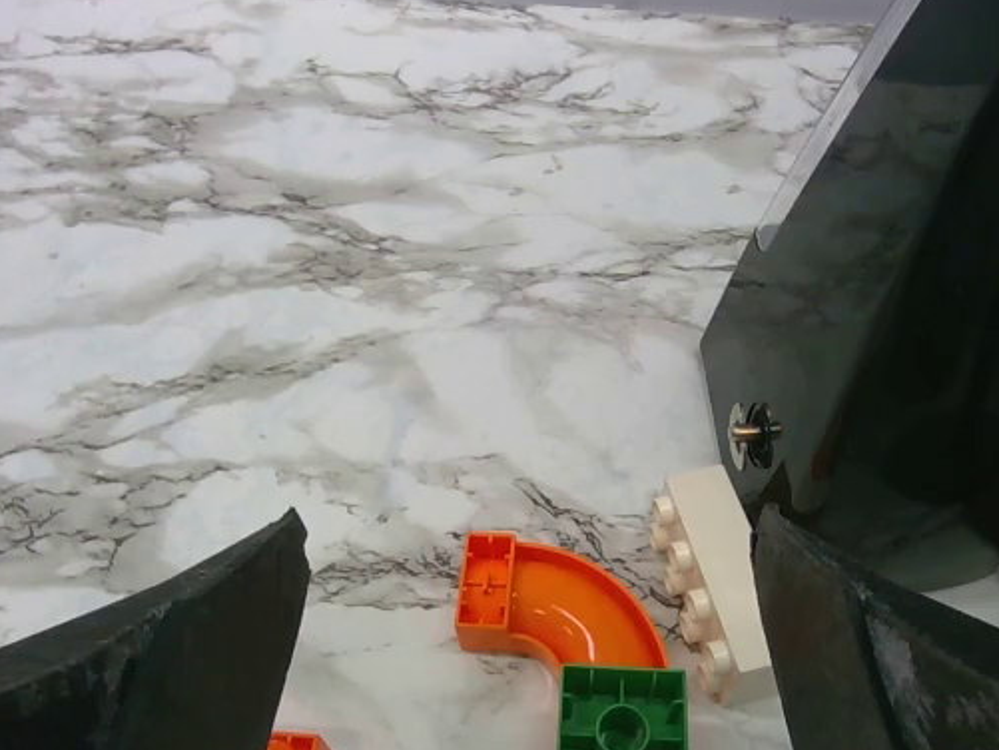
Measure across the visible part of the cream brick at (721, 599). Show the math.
Actual size ≈ 6.7 cm
Edges: (683, 476), (752, 698)
Size in pixels = sqrt((752 - 683)^2 + (698 - 476)^2) = 232 px
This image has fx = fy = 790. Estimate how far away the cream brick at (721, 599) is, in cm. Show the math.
Depth = focal length * actual size / size in pixels = 790 * 6.7 / 232 = 22.8 cm
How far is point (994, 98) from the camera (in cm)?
14.1
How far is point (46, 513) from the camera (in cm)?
27.1
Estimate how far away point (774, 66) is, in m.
0.436
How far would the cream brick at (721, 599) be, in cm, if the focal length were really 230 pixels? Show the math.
Depth = focal length * actual size / size in pixels = 230 * 6.7 / 232 = 6.6 cm
